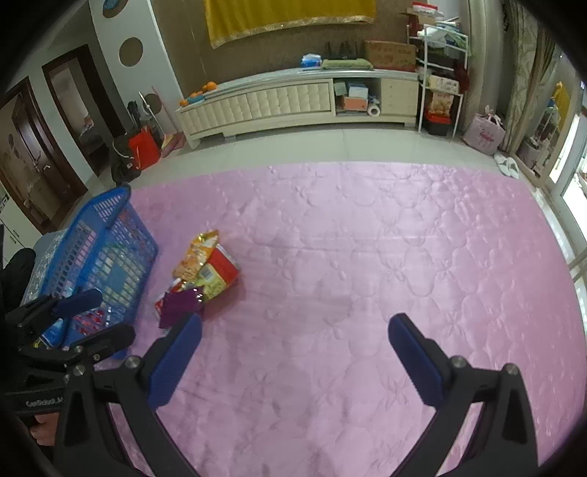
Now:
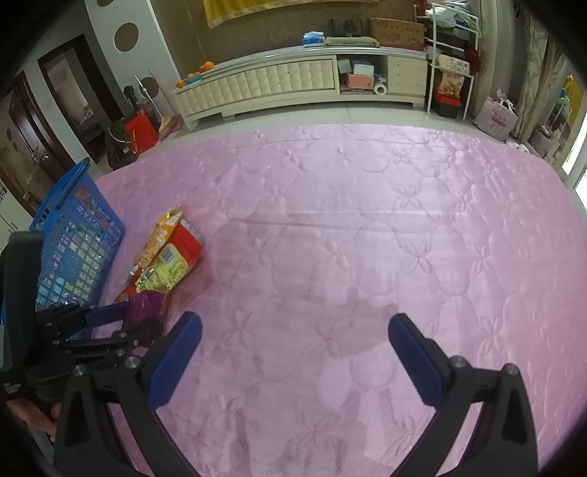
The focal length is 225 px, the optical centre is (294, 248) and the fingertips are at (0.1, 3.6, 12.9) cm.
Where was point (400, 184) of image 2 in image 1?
[384, 215]
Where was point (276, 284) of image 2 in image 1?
[295, 290]
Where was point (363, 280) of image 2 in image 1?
[356, 286]
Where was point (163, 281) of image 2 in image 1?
[203, 293]
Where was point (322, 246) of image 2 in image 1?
[327, 264]
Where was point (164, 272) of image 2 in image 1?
[204, 286]
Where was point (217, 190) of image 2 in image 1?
[242, 219]
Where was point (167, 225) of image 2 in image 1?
[205, 247]
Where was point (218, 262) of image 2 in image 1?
[250, 277]
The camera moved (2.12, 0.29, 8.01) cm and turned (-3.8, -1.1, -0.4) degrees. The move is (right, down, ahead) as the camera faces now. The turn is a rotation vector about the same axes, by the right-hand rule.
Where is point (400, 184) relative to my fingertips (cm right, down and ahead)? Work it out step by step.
Match in image 1: (384, 215)
Lens distortion: too large to triangulate
Estimated depth ≈ 21.3 cm
Right of the camera ≈ 11.1 cm
Down from the camera ≈ -6.9 cm
Offset = (right, down, depth) - fingertips = (11.1, -6.9, 21.3) - (0.1, 3.6, 12.9) = (11.0, -10.5, 8.4) cm
Would the fingertips close on that exact spot? no
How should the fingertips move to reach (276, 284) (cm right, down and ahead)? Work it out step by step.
Match in image 1: (295, 290)
Lens distortion: small
Without the rotation = (295, 290) rotated by (3.8, 1.1, 0.4) degrees = (299, 275)
Disparity in x = 299 - 276 = 23 px
Pixels from centre = 299 - 294 = 5 px
Depth = (focal length * move right - pixels from centre * move ahead) / disparity = (225 * 2.12 - 5 * 8.01) / 23 = (477 - 40.05) / 23 = 436.95 / 23 = 19.0 cm
Right of the camera = (x - centre x) * depth / focal length = (276 - 294) * 19.0 / 225 = -1.5 cm
Down from the camera = (y - centre y) * depth / focal length = (284 - 248) * 19.0 / 225 = 3.0 cm
Offset = (right, down, depth) - fingertips = (-1.5, 3.0, 19.0) - (0.1, 3.6, 12.9) = (-1.6, -0.6, 6.1) cm
Would the fingertips close on that exact spot? no
